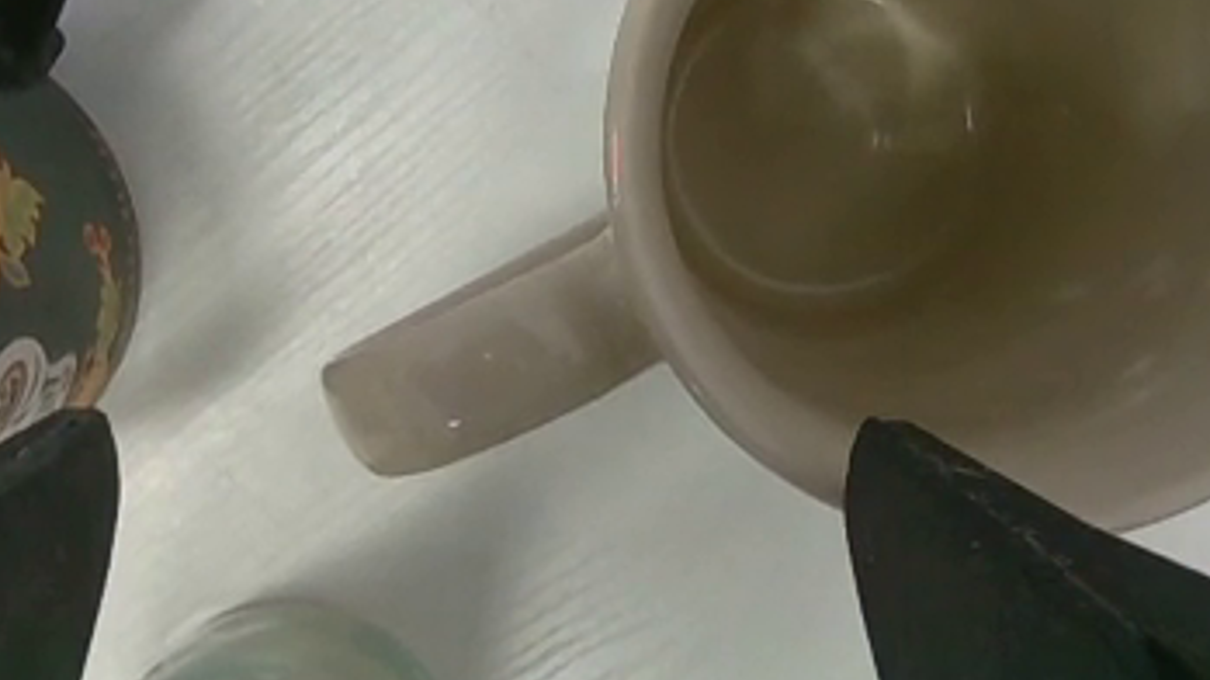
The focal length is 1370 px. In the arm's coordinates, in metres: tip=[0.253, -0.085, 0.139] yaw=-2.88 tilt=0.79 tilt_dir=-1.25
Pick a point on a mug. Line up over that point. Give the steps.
Mug: pixel (1034, 78)
Going straight down, the gripper lands at: (489, 410)
Gap right in the picture ≈ 0.091 m
Gap up in the picture ≈ 0.046 m
Picture right, in the arm's axes = (cos(yaw), sin(yaw)) = (cos(-2.88), sin(-2.88)) = (-0.966, -0.259)
Picture up, in the arm's axes = (-sin(yaw), cos(yaw)) = (0.259, -0.966)
Move = gap right × picture right + gap up × picture up = 0.091 × (-0.966, -0.259) + 0.046 × (0.259, -0.966) = (-0.076, -0.068) m
Target = tip + move = (0.253, -0.085) + (-0.076, -0.068) = (0.177, -0.153) m
Length of the move = √((-0.076)² + (-0.068)²) = 0.102 m
Already lined up (within 0.02 m)? 0.102 ≥ 0.02, so no
